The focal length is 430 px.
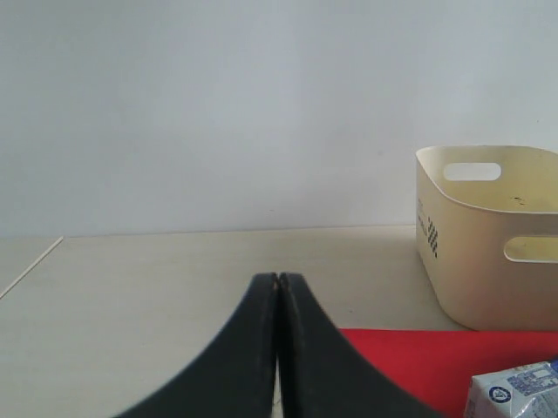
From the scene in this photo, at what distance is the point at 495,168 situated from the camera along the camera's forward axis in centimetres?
60.7

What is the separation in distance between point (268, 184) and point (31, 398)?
0.381 metres

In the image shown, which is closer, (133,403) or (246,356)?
(246,356)

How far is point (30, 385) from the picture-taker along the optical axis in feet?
1.293

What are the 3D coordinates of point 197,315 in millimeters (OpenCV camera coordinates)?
(-88, 140, 477)

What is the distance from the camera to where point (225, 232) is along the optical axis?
67.0cm

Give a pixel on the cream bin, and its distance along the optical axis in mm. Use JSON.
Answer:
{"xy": [488, 236], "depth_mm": 373}

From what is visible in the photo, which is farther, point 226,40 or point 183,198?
point 183,198

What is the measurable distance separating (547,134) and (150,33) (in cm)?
55.3

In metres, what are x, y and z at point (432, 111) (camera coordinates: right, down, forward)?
(0.212, -0.108, 0.591)

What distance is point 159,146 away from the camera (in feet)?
2.037

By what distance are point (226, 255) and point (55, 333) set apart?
0.733ft

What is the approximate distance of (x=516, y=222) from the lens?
0.357m

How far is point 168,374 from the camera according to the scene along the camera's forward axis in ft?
1.302

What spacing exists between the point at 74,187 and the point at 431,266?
0.513 m

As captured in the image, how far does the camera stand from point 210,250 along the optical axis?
61.8 centimetres

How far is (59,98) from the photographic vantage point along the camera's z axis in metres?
0.598

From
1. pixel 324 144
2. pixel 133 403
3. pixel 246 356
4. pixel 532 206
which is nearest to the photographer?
pixel 246 356
